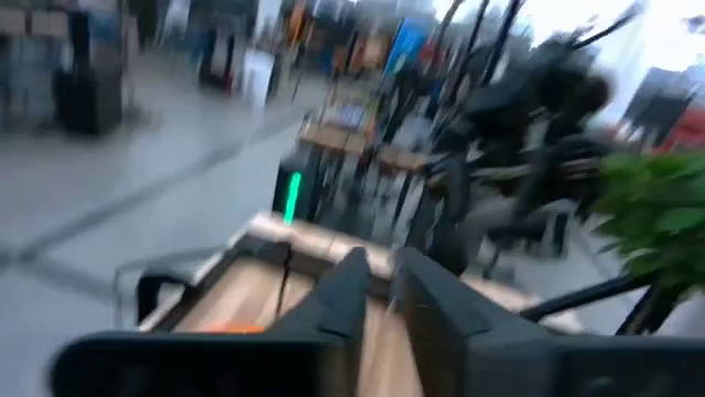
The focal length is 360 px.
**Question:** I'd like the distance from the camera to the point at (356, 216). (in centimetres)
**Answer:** 254.8 centimetres

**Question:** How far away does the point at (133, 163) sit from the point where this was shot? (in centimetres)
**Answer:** 278.5 centimetres

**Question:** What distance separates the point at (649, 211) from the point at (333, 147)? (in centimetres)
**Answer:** 130.3 centimetres

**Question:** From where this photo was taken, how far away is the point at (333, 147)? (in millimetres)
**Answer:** 1610 millimetres

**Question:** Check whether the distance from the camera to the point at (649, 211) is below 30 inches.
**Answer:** Yes

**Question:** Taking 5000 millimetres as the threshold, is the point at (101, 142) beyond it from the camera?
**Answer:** No

